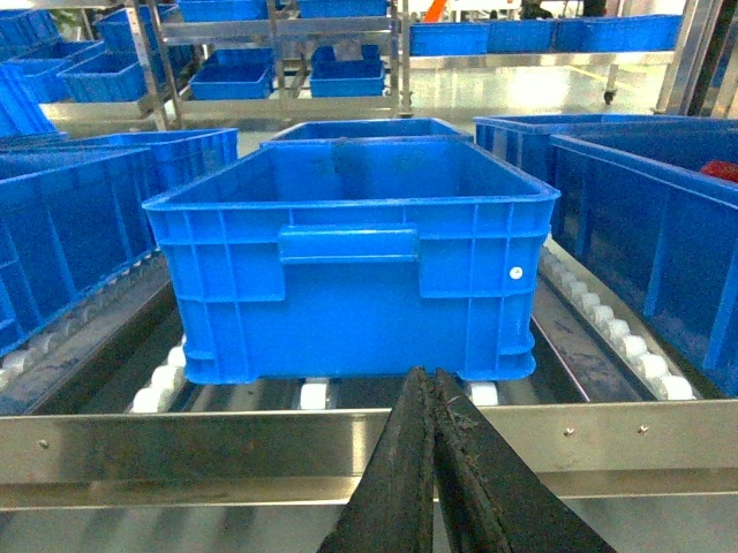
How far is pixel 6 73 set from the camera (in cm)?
103.4

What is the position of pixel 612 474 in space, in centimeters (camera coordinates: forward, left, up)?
(37.2, -18.9, -15.6)

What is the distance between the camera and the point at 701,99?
0.936 metres

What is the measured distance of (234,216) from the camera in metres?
0.342

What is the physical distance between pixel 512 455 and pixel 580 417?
310 mm

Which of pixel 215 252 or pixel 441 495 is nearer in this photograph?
pixel 441 495

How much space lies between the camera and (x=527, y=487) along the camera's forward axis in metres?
0.067

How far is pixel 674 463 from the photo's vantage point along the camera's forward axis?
0.367m

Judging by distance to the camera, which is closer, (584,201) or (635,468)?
(635,468)

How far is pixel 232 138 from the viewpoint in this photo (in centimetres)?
108.7

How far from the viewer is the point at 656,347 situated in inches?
19.35

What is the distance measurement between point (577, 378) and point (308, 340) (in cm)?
22.7

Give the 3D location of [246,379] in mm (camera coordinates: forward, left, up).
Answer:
(398, 115, -84)

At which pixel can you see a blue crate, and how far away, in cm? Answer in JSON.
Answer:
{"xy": [352, 271], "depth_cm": 36.0}

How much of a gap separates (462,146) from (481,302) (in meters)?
0.420

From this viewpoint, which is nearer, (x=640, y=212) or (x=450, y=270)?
(x=450, y=270)

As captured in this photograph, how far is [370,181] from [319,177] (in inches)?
3.21

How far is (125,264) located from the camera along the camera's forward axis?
671 millimetres
